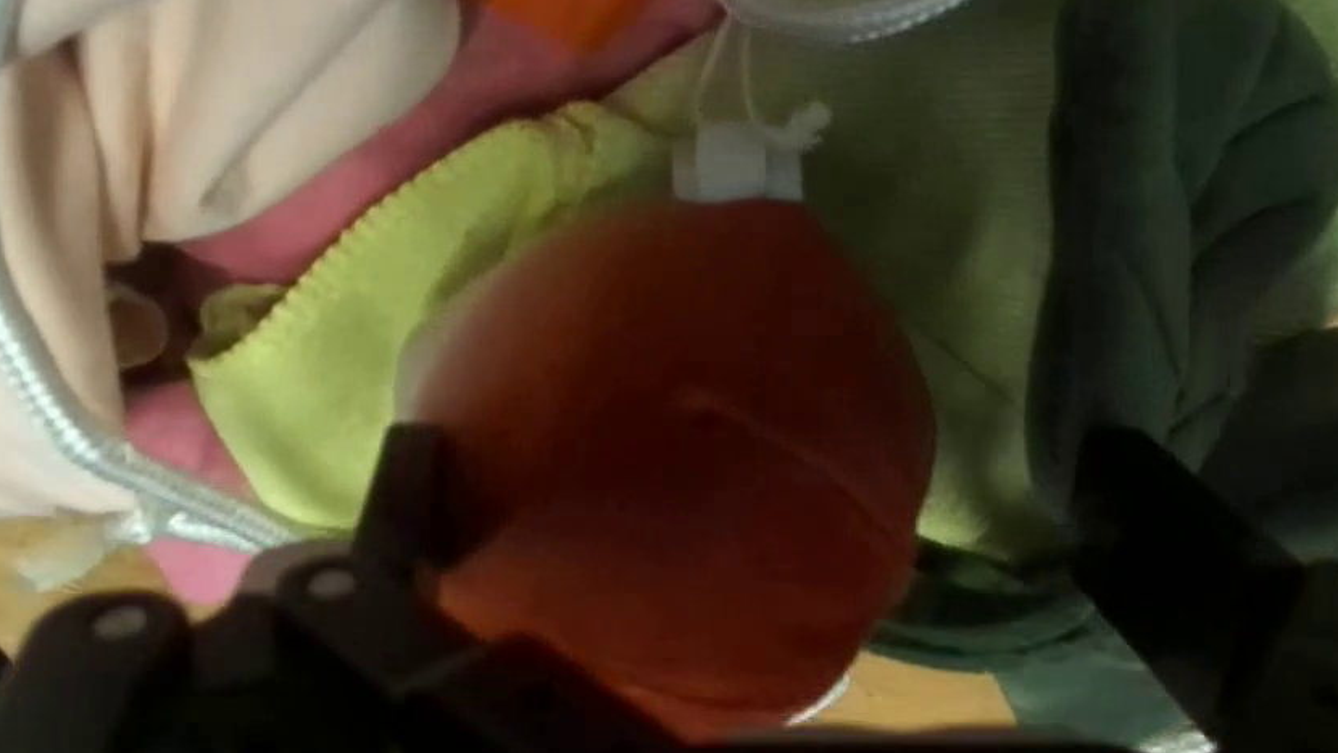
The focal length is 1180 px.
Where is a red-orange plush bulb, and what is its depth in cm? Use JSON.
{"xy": [673, 391], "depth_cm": 14.1}
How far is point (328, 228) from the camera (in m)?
0.19
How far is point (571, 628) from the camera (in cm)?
13.9
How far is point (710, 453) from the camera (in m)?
0.14
